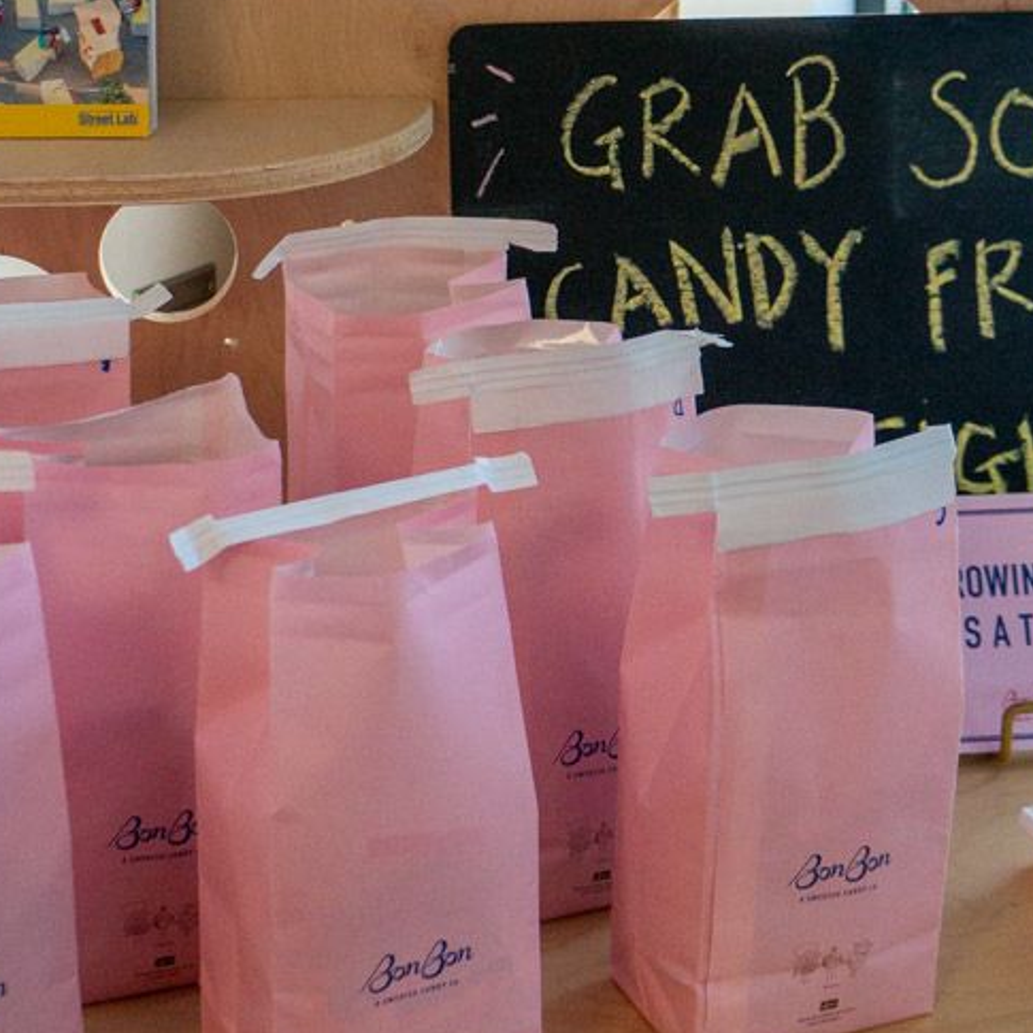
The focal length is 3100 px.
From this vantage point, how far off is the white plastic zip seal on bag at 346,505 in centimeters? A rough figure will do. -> The white plastic zip seal on bag at 346,505 sits about 99 cm away.
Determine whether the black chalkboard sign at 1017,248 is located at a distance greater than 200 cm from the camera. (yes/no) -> no
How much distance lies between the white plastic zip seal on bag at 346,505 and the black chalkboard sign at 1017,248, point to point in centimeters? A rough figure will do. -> My estimate is 46 cm.
